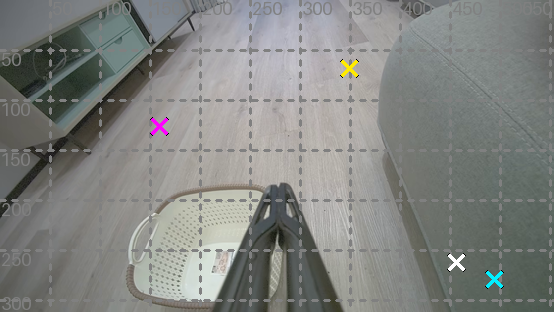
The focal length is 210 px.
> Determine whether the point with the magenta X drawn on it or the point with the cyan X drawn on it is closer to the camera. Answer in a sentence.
The nearer to the camera, of the point with the magenta X drawn on it and the point with the cyan X drawn on it, is the point with the cyan X drawn on it.
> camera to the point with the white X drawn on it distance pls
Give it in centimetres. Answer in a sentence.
The point with the white X drawn on it has a depth from the camera of 26.0 cm.
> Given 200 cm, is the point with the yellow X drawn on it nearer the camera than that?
yep
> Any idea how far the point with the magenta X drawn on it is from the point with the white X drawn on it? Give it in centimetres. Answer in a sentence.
The estimated distance from the point with the white X drawn on it to the point with the magenta X drawn on it is 125.1 cm.
